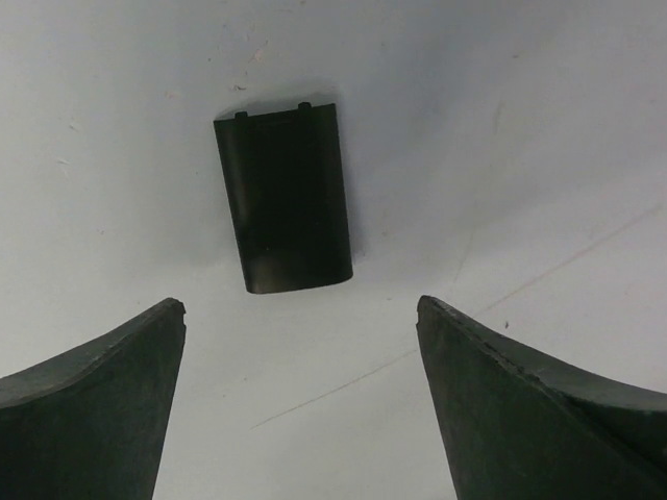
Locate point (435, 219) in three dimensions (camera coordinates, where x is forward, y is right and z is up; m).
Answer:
(0.166, 0.037, 0.011)

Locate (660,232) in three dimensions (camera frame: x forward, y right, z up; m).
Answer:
(0.178, 0.124, 0.007)

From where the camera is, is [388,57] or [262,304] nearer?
[388,57]

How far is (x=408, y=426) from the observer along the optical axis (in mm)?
212

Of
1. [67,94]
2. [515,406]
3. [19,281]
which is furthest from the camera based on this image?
[19,281]

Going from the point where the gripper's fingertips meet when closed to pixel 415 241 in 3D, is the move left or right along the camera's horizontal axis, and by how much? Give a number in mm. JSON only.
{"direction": "right", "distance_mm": 41}

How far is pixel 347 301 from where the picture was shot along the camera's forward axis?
0.585ft

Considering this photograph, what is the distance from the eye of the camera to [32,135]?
0.138m

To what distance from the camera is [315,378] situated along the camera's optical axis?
0.638 feet

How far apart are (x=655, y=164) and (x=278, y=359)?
0.519 ft

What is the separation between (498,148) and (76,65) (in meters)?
0.139

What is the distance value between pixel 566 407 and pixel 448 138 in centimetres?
10.6

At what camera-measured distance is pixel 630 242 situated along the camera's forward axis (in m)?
0.179

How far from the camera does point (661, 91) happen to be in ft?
0.505

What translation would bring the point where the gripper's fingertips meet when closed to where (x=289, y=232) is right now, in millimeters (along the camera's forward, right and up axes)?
(6, -4, 24)

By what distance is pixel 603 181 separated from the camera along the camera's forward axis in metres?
0.166

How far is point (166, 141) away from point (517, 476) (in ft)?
0.433

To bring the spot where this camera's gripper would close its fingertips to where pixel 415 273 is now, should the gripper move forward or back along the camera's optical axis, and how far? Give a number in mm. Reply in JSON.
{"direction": "forward", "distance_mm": 27}

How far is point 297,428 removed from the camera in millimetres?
206

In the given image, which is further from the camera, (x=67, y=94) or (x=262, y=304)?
(x=262, y=304)

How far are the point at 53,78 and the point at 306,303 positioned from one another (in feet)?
0.379

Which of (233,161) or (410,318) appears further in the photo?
(410,318)

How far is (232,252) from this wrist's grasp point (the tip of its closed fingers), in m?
0.034

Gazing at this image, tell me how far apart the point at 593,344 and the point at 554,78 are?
0.116 m

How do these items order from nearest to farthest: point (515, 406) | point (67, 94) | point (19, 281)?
point (515, 406)
point (67, 94)
point (19, 281)

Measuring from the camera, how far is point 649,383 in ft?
0.700

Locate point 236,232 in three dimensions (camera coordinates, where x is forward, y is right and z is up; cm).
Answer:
(15.6, -3.5, 0.6)
